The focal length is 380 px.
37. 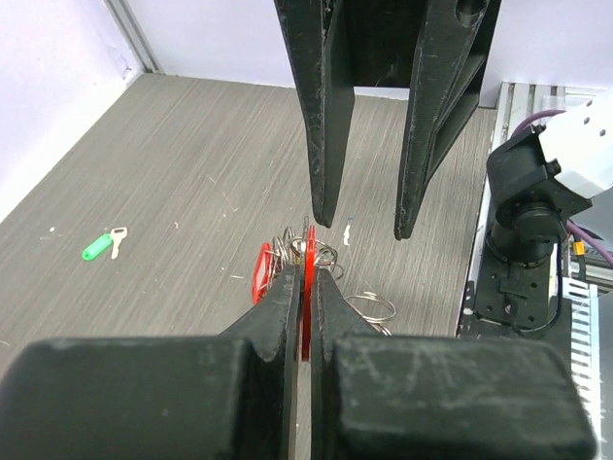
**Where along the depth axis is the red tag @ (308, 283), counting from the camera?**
The distance between the camera and the red tag @ (308, 283) comes out to 0.124m.

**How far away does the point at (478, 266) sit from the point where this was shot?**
As far as I can tell, the point at (478, 266) is 0.439m from the camera.

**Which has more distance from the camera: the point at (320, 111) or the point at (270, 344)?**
Of the point at (270, 344) and the point at (320, 111), the camera is farther from the point at (320, 111).

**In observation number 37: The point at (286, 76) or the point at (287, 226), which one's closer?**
The point at (287, 226) and the point at (286, 76) differ in depth, and the closer of them is the point at (287, 226).

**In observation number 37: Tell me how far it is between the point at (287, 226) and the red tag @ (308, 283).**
The point at (287, 226) and the red tag @ (308, 283) sit about 0.390m from each other.

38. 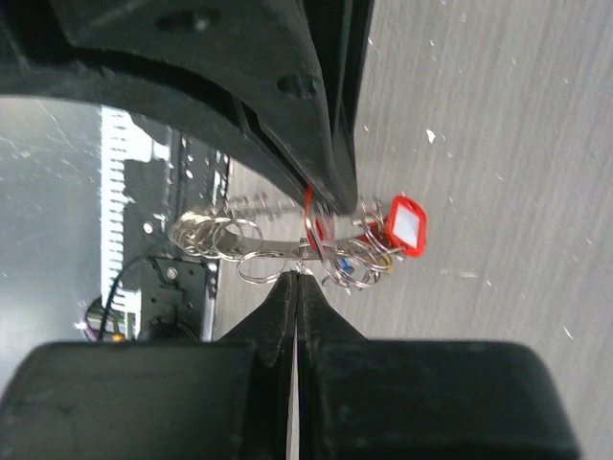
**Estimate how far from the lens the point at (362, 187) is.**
The image puts the point at (362, 187) at a depth of 0.382m.

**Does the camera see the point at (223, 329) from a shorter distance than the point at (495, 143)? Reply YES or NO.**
NO

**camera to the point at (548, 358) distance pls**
In camera coordinates, the point at (548, 358) has a depth of 0.428m.

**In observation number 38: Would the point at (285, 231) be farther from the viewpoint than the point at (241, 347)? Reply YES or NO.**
YES

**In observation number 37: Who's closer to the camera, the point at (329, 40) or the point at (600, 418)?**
Depth-wise, of the point at (329, 40) and the point at (600, 418), the nearer is the point at (329, 40).

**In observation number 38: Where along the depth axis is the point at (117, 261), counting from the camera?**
Seen from the camera, the point at (117, 261) lies at a depth of 0.412m.

